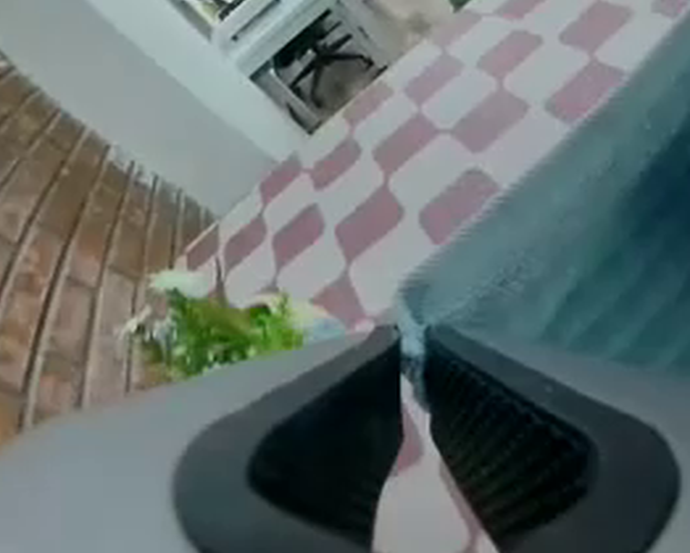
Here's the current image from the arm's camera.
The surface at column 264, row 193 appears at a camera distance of 24.2 inches.
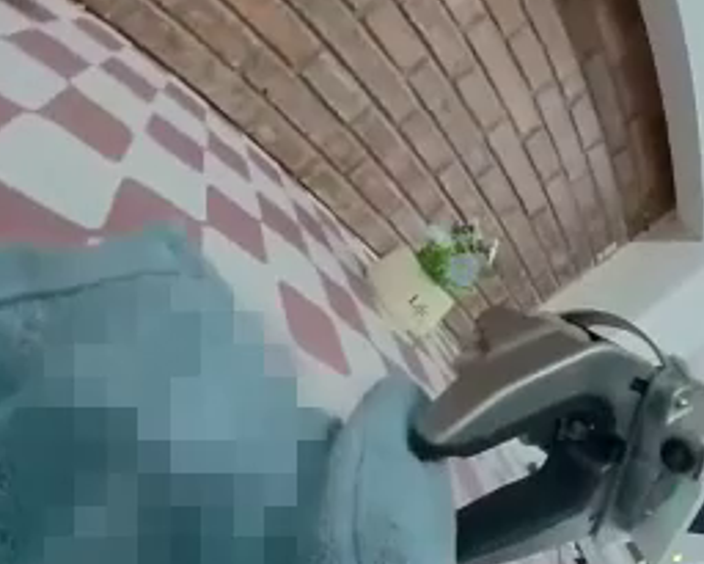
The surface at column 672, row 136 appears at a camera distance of 31.3 inches.
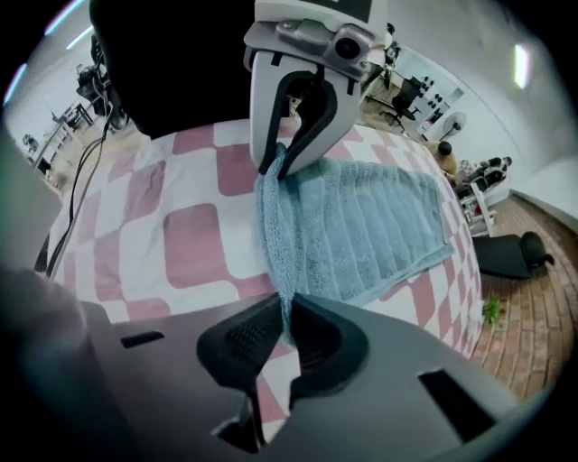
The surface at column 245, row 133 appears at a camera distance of 6.5 inches.
